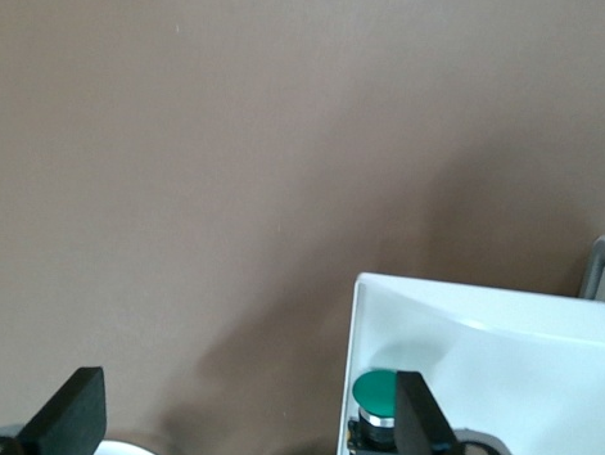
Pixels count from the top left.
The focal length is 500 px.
**Estimate depth: point x=325, y=157. (in meters) Round it. Leave out the unit.**
0.37

**What distance separates point x=430, y=127 from the camera, in meters? Round it. Leave out the unit.**
0.35

**Out of point x=1, y=423 and point x=377, y=37, which is closer in?**
point x=377, y=37

**Estimate the distance that separates point x=325, y=157 and point x=430, y=127. (in meters) Round it. Leave out the unit.**
0.08

